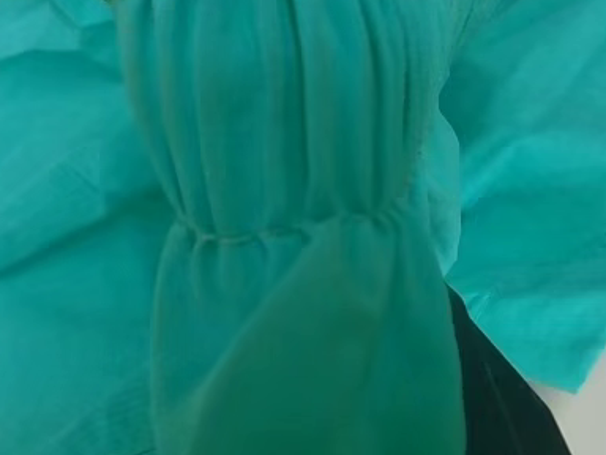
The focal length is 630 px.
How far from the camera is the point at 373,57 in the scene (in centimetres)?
6.4

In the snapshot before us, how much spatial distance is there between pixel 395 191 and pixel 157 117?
0.026 meters

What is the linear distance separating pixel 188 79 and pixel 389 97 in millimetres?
21

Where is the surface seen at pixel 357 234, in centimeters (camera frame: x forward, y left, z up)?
(6.3, -0.6, -0.1)

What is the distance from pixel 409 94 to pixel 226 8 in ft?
0.069

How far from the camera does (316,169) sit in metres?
0.063

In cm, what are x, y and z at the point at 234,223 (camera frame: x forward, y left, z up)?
(6.3, 0.7, 0.0)

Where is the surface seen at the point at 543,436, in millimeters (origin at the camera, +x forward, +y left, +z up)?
(64, -25, -22)

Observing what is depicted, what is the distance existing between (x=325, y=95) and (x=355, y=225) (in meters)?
0.013

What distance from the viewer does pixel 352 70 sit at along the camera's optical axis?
0.206 ft

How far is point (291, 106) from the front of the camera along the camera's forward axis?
0.062 m

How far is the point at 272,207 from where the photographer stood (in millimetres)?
63

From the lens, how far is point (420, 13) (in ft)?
0.223

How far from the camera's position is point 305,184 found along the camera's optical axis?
0.208 feet

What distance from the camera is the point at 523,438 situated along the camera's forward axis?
63mm

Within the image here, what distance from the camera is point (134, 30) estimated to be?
6.3 centimetres
